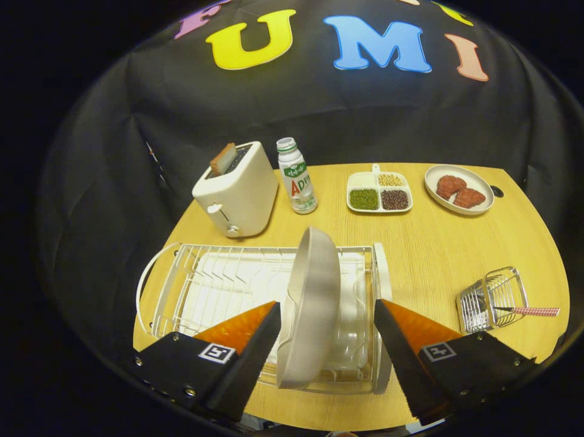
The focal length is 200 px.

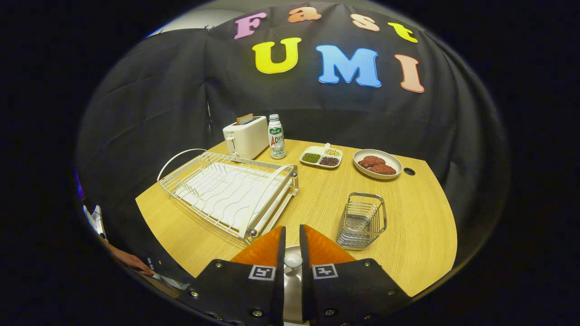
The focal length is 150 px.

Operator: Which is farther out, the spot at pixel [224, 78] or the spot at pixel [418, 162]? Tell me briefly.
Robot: That would be the spot at pixel [224, 78].
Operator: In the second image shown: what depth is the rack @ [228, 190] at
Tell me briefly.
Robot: The depth is 42.5 cm.
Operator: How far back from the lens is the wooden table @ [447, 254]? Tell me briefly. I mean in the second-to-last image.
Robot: I'd estimate 29.0 cm.
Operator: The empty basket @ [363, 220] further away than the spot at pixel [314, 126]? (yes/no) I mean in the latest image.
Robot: No
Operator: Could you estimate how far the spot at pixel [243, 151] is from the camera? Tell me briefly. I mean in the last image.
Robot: 54.7 cm or so.
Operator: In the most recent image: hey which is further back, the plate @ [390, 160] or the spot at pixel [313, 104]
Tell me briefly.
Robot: The spot at pixel [313, 104] is further.
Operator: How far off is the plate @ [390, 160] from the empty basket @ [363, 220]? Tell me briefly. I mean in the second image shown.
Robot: Roughly 38.0 cm.
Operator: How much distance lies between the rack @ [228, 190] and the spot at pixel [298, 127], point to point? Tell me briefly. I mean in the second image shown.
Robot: Around 58.0 cm.
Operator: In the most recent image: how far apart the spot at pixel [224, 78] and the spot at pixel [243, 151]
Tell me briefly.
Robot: Estimated: 66.7 cm.
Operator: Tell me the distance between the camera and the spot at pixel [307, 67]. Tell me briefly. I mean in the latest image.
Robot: Looks like 60.2 cm.
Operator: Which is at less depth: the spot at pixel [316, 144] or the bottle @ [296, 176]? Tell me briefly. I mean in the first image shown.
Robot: Going with the bottle @ [296, 176].
